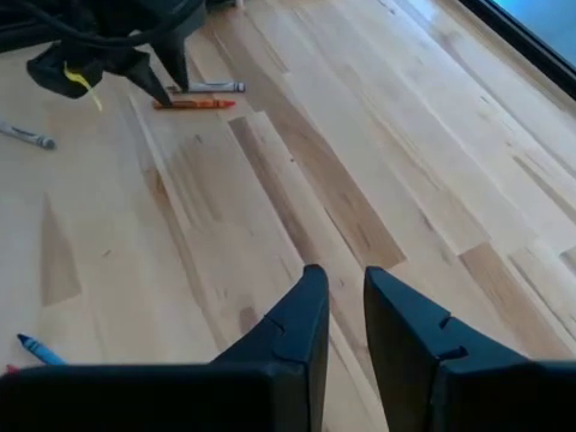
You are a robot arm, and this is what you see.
If the orange crayon at <207, 103> and the blue crayon at <39, 349> were slid sideways until both sat on one line of sight from the camera, which would be hidden behind the other, the blue crayon at <39, 349> or the orange crayon at <207, 103>?
the orange crayon

Measuring in pixels up from the bottom edge of the photo, is the orange crayon at <207, 103> at a lesser height than the blue crayon at <39, 349>?
no

If a cloth were dragged sideways across the view toward the right, which would be the final one it met, the blue crayon at <39, 349> or the orange crayon at <207, 103>?
the orange crayon

If someone slid the orange crayon at <207, 103> farther out on the gripper's same side, would it move right or left as seen by the camera?
left

Suppose the blue crayon at <39, 349> and a cup placed at the exact middle of the image trade positions. Which way does the blue crayon at <39, 349> travel, left or right?
right

